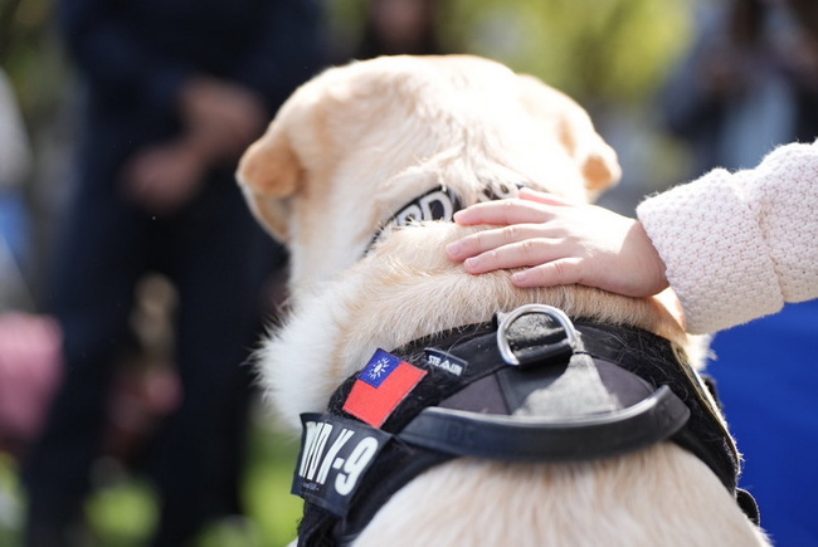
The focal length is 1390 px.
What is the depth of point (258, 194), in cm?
96.9
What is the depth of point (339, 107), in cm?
92.0
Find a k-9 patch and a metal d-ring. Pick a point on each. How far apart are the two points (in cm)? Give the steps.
K-9 patch: pixel (334, 459), depth ~ 72.6 cm
Metal d-ring: pixel (525, 312), depth ~ 73.2 cm
Difference across the image ~ 12.7 cm
Depth difference = 73.2 - 72.6 = 0.6 cm
Straight-line distance = sqrt(difference across the image**2 + depth difference**2) = sqrt(12.7**2 + 0.6**2) = 12.7 cm
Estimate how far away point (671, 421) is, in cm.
70.2
